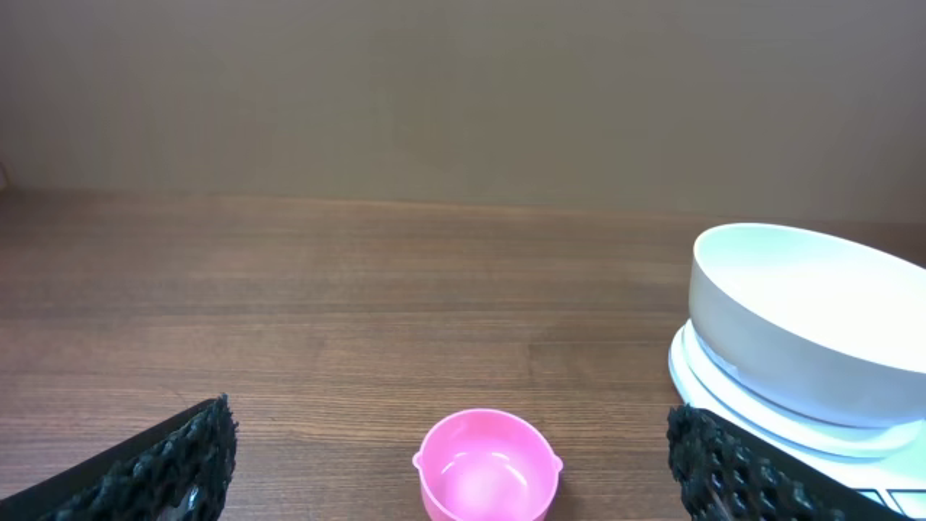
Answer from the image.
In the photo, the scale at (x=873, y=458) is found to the right of the gripper.
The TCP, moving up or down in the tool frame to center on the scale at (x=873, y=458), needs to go 15.0 cm down.
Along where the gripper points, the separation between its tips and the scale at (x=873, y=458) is 12.3 cm.
